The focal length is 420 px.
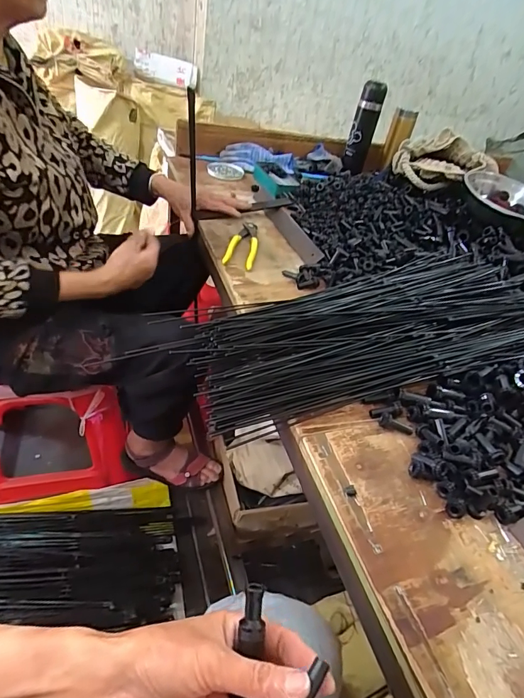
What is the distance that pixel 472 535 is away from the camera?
0.403 meters

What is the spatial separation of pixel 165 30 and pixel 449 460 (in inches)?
108.76

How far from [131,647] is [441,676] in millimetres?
229

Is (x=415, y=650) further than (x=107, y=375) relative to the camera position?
No

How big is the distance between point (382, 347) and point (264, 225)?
15.86 inches

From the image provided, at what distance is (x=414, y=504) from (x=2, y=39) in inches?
33.04

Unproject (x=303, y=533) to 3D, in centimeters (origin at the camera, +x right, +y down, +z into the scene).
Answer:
(10.2, 45.2, 101.9)

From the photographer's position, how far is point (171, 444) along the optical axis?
0.941 m

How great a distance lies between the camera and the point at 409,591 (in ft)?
1.163

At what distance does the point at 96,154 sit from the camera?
86.1 cm

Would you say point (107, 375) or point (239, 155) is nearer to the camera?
point (107, 375)

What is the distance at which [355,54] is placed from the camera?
227.5 centimetres

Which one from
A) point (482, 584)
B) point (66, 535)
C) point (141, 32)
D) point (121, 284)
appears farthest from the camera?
point (141, 32)

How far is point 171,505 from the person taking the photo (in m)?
1.101

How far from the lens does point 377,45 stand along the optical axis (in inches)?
92.22

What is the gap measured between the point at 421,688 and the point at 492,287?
22.37 inches

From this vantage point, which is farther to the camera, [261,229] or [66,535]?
[66,535]

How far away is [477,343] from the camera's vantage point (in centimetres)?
58.8

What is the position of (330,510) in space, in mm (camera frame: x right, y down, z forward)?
(68, 159, 411)

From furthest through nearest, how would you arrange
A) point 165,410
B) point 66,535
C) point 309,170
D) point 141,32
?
1. point 141,32
2. point 309,170
3. point 66,535
4. point 165,410

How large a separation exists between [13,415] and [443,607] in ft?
4.317

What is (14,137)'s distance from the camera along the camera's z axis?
23.25 inches

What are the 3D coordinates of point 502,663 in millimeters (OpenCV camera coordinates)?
(187, 245, 325)
